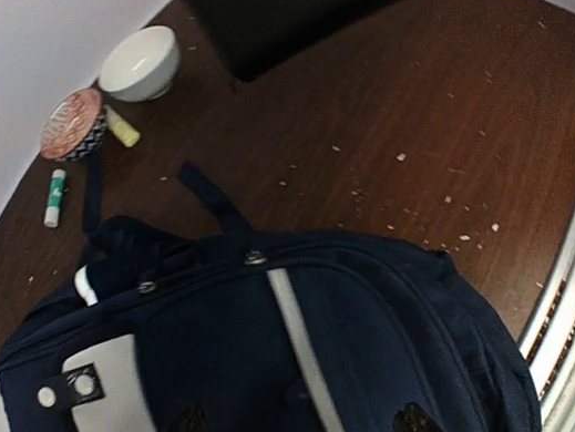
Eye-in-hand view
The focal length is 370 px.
### How far does the point at (44, 172) sit from the point at (176, 403)? Give it in centimeters. Use a full sentence.
The 3D distance between the point at (176, 403) and the point at (44, 172) comes to 48.5 centimetres.

### please estimate depth for the point at (278, 404)
Give it in centimeters. Use a full sentence.
Looking through the camera, the point at (278, 404) is about 19.2 centimetres away.

### Determine whether the point at (80, 328) is positioned farther from the camera than the point at (310, 335).
yes

### farther from camera: the point at (44, 172) than the point at (176, 403)?
yes

### I'd like to know which is nearer the camera: the point at (312, 407) or the point at (574, 73). Use a full sentence.
When the point at (312, 407) and the point at (574, 73) are compared by distance to the camera, the closer is the point at (312, 407).

